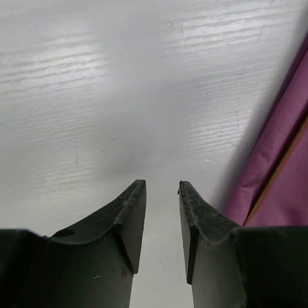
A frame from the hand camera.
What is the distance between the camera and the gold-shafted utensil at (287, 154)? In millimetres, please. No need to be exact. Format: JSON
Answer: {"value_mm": 182}
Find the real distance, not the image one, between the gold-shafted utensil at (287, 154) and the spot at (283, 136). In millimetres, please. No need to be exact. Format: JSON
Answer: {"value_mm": 15}
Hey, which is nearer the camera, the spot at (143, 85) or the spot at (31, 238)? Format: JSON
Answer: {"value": "spot at (31, 238)"}
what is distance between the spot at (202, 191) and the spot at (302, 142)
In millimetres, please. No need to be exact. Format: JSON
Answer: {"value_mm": 86}
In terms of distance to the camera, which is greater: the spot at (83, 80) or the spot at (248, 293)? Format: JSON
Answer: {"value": "spot at (83, 80)"}
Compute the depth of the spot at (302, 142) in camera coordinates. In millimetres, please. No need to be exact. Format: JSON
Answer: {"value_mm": 183}
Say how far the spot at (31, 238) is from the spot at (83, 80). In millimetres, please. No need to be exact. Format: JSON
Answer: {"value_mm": 139}
